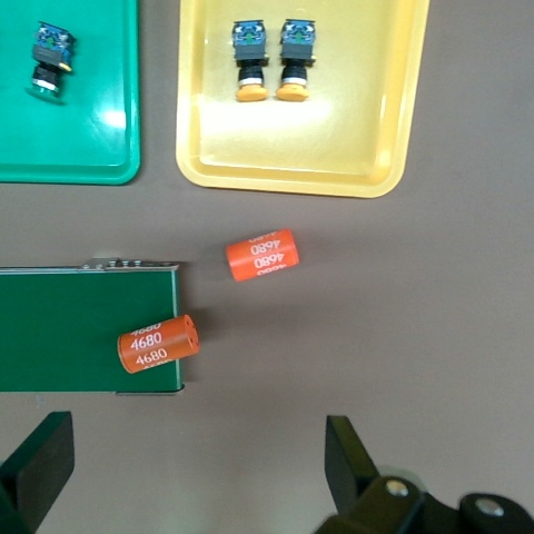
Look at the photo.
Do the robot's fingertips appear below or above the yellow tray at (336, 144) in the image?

Below.

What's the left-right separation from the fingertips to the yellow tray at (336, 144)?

Right 5.6 in.

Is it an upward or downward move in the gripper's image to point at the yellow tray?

Up.

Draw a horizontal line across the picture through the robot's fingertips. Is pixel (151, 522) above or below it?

Below.

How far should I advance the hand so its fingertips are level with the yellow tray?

14.9 in.

